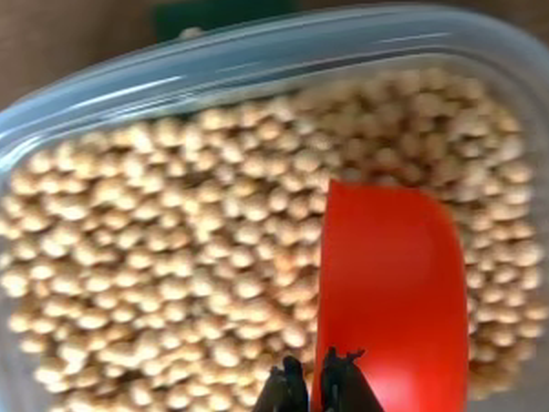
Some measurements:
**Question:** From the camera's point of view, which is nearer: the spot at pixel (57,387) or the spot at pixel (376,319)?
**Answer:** the spot at pixel (376,319)

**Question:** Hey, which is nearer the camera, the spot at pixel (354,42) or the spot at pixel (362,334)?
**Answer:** the spot at pixel (362,334)

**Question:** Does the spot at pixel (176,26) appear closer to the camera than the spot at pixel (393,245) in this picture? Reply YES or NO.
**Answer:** NO

